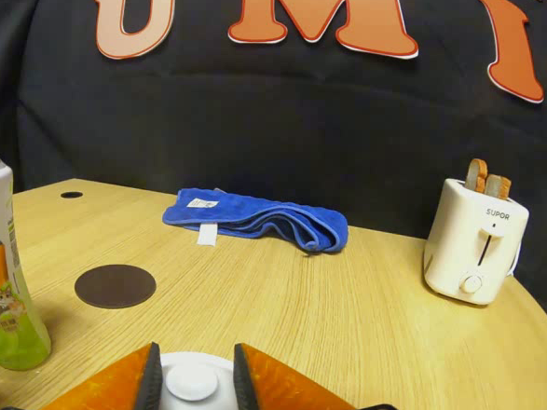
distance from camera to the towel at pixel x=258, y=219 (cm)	48.4
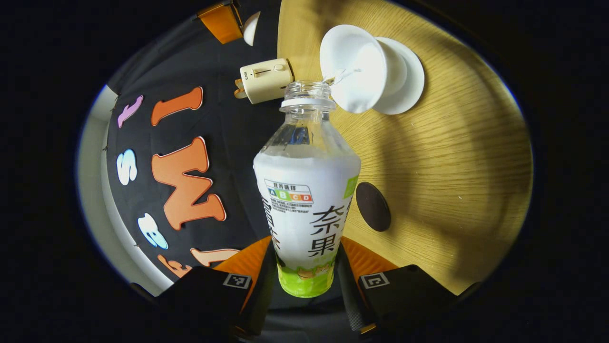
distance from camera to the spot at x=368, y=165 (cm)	21.4
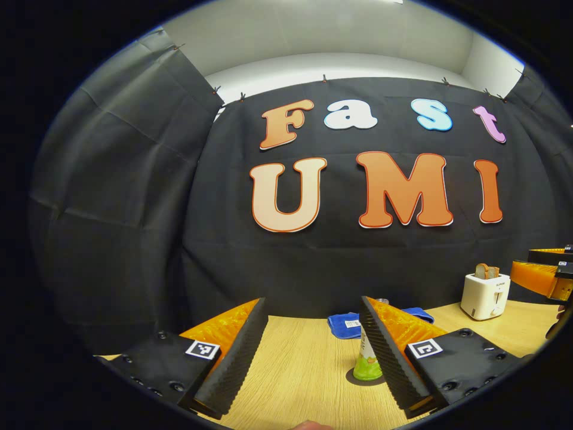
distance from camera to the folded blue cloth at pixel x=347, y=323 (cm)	49.7
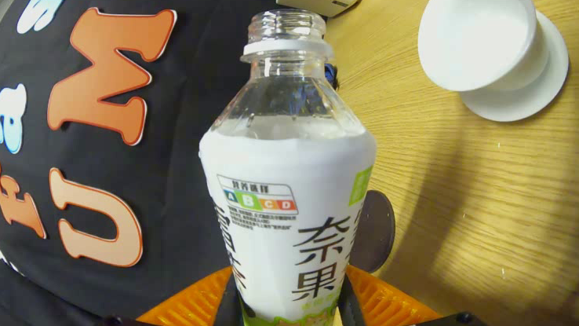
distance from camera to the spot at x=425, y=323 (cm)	6.6
